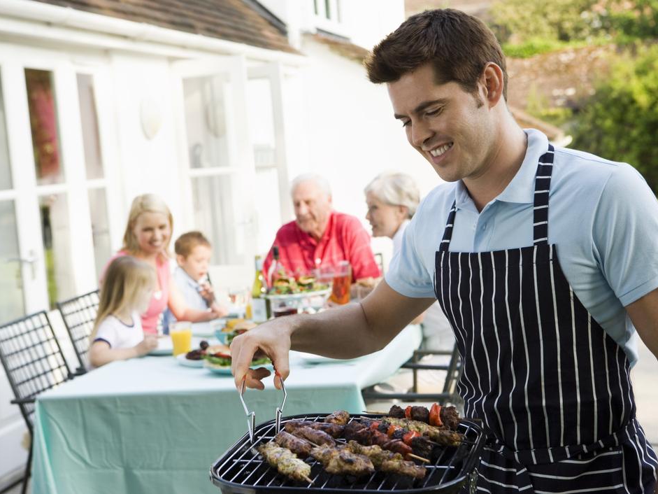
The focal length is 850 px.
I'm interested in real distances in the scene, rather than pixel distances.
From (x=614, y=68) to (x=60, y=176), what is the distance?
1766 centimetres

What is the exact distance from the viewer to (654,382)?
6.02 m

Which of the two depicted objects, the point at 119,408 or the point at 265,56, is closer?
the point at 119,408

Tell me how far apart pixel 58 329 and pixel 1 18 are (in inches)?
76.9

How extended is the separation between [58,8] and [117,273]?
194 centimetres

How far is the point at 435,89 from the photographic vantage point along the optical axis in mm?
1646

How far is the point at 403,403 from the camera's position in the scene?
483 cm

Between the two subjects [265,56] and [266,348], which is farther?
[265,56]

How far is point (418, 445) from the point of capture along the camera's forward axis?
5.26ft

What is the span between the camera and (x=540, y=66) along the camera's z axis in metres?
22.4

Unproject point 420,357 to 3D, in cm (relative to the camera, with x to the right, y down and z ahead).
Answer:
(51, 62, 474)

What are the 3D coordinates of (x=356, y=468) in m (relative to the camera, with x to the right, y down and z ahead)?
(0.05, 0.39, 1.49)

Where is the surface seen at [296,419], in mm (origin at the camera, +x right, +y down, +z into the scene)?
(-71, 374, 1834)

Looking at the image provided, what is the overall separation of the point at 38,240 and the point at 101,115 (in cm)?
120

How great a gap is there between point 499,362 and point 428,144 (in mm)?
463

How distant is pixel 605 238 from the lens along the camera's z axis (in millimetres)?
1578

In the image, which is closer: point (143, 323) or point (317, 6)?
point (143, 323)

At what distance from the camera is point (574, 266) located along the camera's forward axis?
5.31 feet

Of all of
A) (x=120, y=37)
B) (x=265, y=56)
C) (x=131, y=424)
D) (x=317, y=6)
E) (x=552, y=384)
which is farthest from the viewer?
(x=317, y=6)

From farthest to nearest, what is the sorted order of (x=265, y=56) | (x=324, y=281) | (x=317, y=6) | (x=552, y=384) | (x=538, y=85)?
(x=538, y=85), (x=317, y=6), (x=265, y=56), (x=324, y=281), (x=552, y=384)

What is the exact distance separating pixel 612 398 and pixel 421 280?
52cm

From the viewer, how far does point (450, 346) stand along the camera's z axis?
474 centimetres

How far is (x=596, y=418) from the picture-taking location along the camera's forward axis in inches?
65.4
